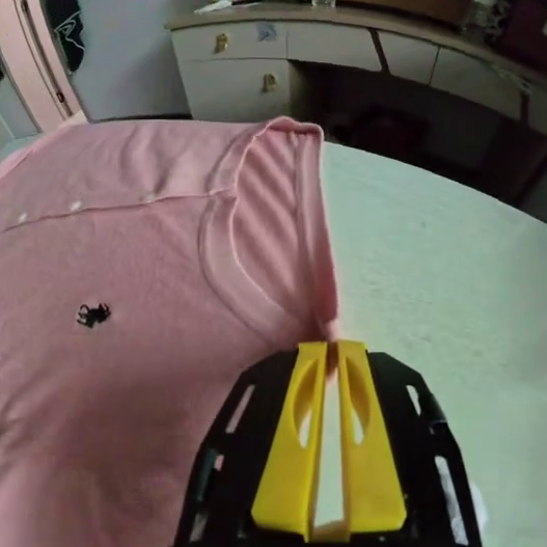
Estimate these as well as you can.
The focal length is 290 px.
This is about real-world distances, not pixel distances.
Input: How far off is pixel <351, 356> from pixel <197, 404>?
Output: 11.5 cm
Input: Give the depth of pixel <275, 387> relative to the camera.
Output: Pixel <275, 387> sits about 8.9 cm away.
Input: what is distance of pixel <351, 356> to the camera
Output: 10.3 cm from the camera.
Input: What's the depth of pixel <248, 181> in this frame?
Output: Depth: 26.2 cm.
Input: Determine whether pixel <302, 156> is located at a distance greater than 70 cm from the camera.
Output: No.
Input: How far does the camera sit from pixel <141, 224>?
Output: I'd estimate 25.6 cm.
